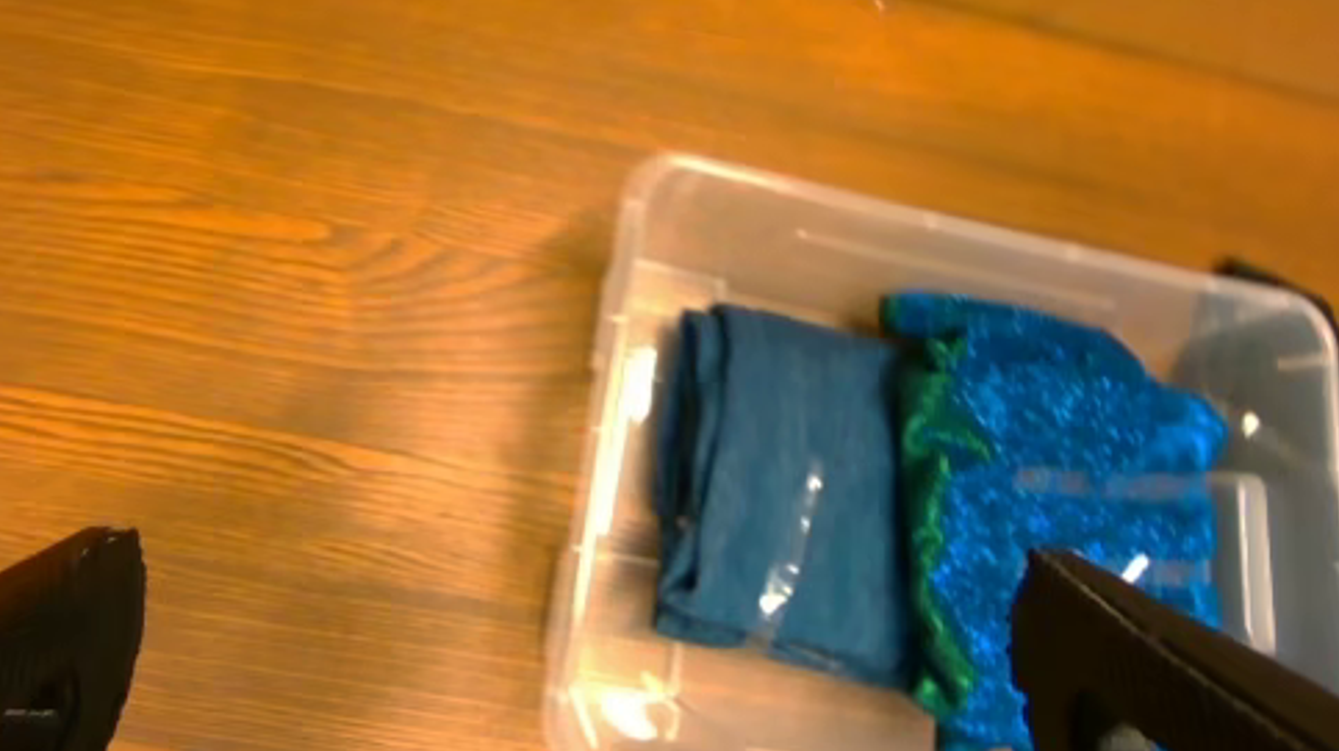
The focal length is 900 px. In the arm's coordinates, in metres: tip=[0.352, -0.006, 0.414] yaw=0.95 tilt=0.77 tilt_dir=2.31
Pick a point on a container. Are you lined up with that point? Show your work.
Container: pixel (749, 236)
Where the gripper would land if lowered vertically: (416, 542)
Error right in the image: about 0.166 m
Error up in the image: about 0.161 m
Image right, in the arm's axes = (cos(yaw), sin(yaw)) = (cos(0.95), sin(0.95)) = (0.582, 0.813)
Image up, in the arm's axes = (-sin(yaw), cos(yaw)) = (-0.813, 0.582)
Move = error right * image right + error up * image up = 0.166 * (0.582, 0.813) + 0.161 * (-0.813, 0.582) = (-0.034, 0.229) m
Goal = tip + move = (0.352, -0.006) + (-0.034, 0.229) = (0.318, 0.223) m
Length of the move = sqrt((-0.034)^2 + 0.229^2) = 0.232 m
Lined up (within 0.02 m)? 0.232 >= 0.02, so no
